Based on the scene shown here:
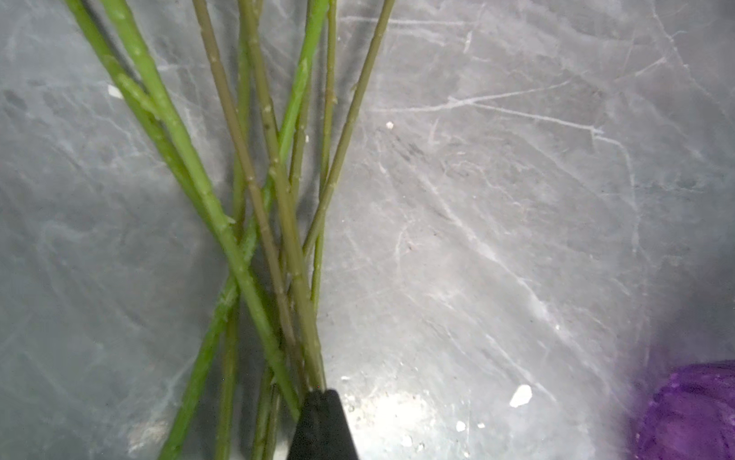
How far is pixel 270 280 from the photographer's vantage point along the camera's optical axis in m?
0.113

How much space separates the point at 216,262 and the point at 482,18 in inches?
6.60

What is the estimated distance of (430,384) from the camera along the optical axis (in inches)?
5.50

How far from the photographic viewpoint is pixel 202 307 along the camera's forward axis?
10.4 centimetres

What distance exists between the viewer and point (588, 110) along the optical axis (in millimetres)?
187

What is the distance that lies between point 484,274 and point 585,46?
0.136 metres

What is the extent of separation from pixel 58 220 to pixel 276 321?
0.081 metres

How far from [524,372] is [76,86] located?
0.723 feet

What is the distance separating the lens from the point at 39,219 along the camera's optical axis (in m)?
0.086

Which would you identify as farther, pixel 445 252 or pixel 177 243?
pixel 445 252

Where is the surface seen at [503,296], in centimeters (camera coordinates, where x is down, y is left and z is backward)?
(3.1, -6.4, -15.8)

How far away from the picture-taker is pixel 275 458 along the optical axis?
0.111 m

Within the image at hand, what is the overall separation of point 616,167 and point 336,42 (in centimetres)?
17.0

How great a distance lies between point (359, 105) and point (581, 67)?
141 millimetres

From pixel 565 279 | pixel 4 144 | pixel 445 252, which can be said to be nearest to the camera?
pixel 4 144

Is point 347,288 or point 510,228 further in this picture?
point 510,228

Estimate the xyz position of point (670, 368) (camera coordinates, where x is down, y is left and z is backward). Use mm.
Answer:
(75, -172, -200)

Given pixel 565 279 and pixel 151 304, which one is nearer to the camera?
pixel 151 304

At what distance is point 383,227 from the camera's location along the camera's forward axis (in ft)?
0.443

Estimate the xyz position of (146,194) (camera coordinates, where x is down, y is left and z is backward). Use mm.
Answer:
(-12, 80, -99)

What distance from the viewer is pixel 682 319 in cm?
20.7

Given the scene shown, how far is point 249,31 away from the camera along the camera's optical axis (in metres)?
0.104

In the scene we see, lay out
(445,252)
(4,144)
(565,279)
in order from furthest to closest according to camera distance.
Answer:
1. (565,279)
2. (445,252)
3. (4,144)
